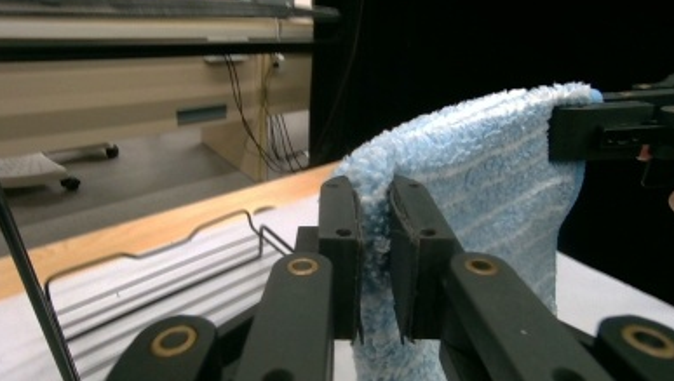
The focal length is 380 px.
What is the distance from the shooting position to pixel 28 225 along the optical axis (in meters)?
1.34

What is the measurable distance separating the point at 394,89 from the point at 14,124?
129.7 cm

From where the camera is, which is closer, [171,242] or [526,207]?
[526,207]

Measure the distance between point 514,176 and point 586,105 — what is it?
4.3 cm

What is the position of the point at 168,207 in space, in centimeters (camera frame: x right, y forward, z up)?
(-69.6, 154.5, -7.1)

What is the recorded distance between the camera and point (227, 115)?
1.58 m

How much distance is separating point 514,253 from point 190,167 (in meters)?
1.90

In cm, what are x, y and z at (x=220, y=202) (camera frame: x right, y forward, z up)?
(-17.3, 55.7, -1.8)

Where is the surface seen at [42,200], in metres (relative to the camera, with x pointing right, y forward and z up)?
(-1.179, 1.484, -0.042)

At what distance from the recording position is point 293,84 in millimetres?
1712

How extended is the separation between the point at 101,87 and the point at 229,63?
0.46m

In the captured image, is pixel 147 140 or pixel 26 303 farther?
pixel 147 140

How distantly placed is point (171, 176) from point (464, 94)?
52.54 inches

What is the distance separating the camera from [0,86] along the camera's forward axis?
3.477 feet

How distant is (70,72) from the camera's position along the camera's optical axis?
1154 millimetres

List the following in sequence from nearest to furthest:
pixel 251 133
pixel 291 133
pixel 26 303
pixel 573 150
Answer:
pixel 573 150 < pixel 26 303 < pixel 251 133 < pixel 291 133

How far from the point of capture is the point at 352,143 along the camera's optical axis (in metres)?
1.60

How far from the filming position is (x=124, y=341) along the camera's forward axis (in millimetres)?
316

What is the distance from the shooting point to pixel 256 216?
50.9cm

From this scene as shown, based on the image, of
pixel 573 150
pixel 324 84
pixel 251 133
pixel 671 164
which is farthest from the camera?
pixel 251 133

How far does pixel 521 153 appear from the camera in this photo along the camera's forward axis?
0.520 feet

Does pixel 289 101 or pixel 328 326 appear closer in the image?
pixel 328 326

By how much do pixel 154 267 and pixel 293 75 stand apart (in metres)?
1.43
